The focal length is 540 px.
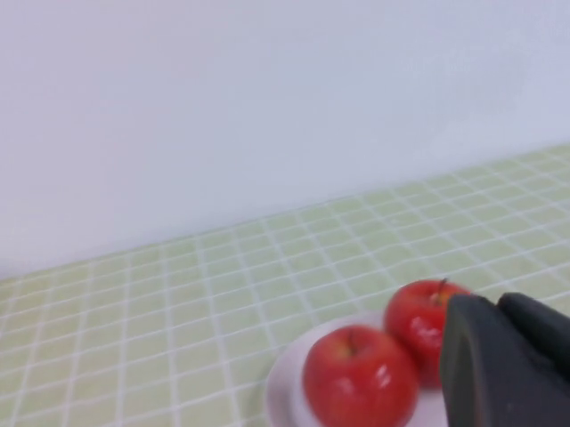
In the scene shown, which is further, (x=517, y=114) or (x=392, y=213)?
(x=517, y=114)

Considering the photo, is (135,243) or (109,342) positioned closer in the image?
(109,342)

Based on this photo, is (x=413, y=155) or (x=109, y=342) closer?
(x=109, y=342)

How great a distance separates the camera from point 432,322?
382 millimetres

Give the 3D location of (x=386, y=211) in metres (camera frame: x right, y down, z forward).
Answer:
(0.141, -0.012, 0.719)

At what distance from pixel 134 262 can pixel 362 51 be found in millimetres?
405

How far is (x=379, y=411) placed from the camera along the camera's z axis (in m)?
0.341

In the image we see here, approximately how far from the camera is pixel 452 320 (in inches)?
4.24

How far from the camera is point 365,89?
0.706 meters

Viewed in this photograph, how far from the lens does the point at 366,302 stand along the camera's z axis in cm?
54.1

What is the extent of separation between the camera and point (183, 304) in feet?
1.980

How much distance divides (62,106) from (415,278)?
0.450 metres

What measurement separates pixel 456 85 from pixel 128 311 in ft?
1.684

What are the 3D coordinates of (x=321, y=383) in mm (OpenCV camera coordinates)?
(26, 107, 352)

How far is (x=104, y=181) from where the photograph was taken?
0.692 m

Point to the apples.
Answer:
(360,377)

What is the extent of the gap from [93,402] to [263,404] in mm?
160

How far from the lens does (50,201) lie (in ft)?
2.267
